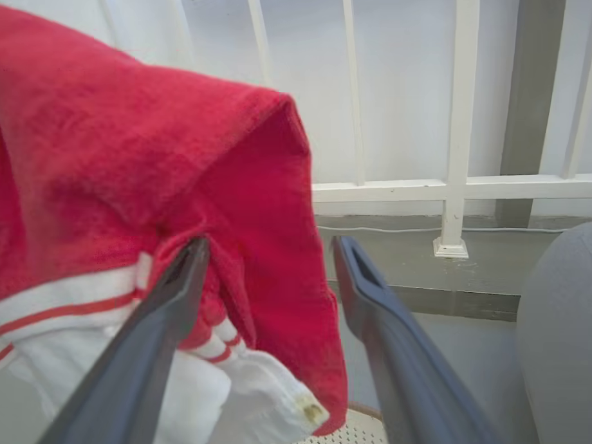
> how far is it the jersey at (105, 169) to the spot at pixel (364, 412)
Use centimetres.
46
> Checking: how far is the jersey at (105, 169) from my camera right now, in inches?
3
